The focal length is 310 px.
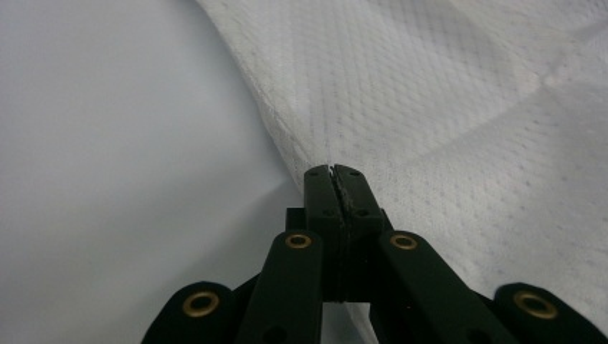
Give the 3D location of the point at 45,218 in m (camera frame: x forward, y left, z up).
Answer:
(0.111, 0.093, -0.017)

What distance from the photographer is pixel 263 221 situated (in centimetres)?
11.6

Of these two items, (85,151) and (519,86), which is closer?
(85,151)

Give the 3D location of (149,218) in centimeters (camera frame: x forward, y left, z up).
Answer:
(11.4, 5.7, -1.7)

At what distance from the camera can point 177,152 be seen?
128 mm

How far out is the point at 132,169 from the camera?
0.12 meters

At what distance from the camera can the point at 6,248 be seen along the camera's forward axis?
0.10m

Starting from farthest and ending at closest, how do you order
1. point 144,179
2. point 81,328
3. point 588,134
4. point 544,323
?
point 588,134, point 144,179, point 81,328, point 544,323

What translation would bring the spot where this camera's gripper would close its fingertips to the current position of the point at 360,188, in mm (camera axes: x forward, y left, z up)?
(-23, -7, 3)

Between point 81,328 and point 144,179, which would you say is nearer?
point 81,328

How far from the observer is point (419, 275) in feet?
0.20

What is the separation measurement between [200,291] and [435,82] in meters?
0.16

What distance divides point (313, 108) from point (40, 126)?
0.12 metres

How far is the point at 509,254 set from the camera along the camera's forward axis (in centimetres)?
10.9

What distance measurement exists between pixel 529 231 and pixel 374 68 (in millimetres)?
103

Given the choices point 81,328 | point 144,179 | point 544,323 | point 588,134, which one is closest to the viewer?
point 544,323

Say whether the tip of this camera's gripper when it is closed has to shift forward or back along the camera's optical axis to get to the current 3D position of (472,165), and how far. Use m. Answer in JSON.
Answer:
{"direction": "forward", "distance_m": 0.023}

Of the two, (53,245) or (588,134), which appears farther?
(588,134)

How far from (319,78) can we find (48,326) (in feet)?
0.47

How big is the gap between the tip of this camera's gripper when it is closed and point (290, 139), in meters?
0.03

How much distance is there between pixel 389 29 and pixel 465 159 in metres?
0.09

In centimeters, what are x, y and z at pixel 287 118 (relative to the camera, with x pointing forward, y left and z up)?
(13.1, 0.7, 2.3)

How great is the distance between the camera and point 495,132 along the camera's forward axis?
0.15m

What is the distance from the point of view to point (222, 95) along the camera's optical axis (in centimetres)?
14.4

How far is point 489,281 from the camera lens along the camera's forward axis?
3.96 inches

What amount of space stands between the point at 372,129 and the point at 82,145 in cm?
12.2

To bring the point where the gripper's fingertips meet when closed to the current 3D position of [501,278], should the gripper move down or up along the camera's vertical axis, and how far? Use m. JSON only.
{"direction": "down", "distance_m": 0.028}
